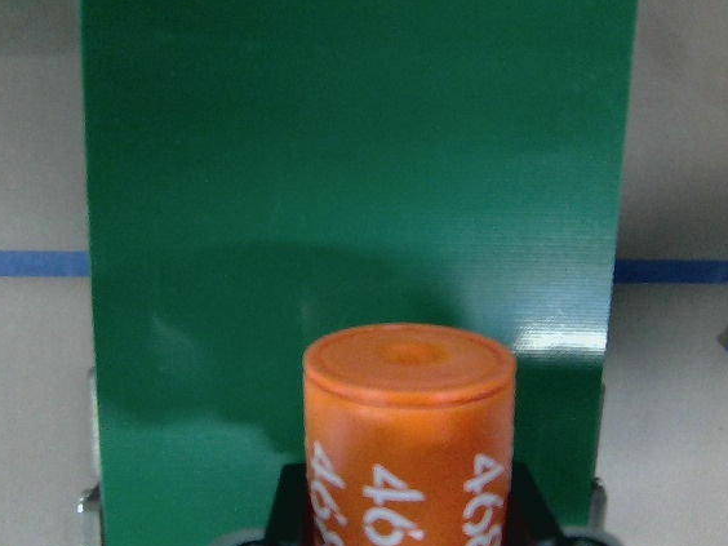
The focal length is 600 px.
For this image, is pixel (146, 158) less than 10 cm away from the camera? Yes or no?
No.

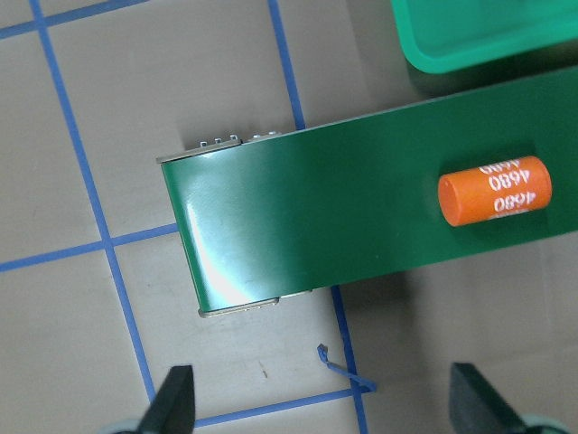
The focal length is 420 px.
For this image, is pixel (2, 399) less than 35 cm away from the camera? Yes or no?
No.

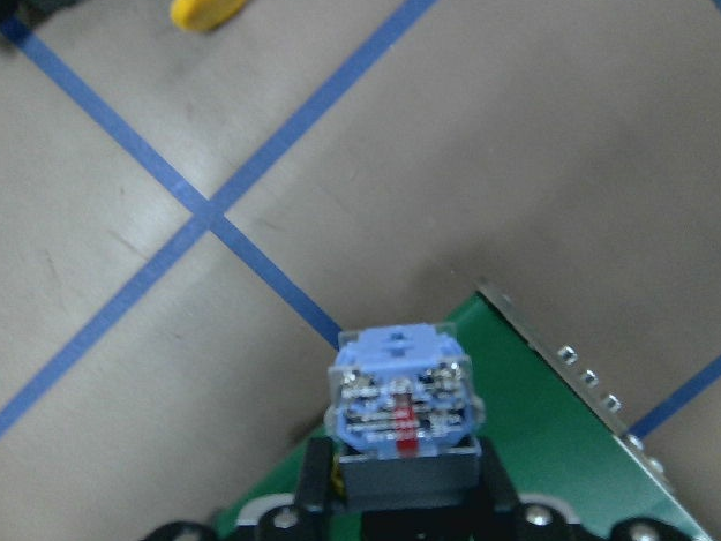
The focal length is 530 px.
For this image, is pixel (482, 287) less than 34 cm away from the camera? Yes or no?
Yes.

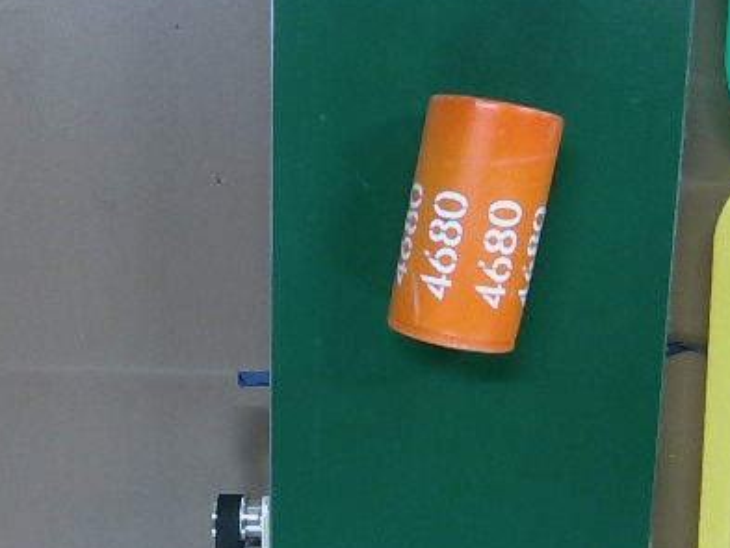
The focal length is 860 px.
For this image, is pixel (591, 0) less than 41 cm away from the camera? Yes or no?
Yes.

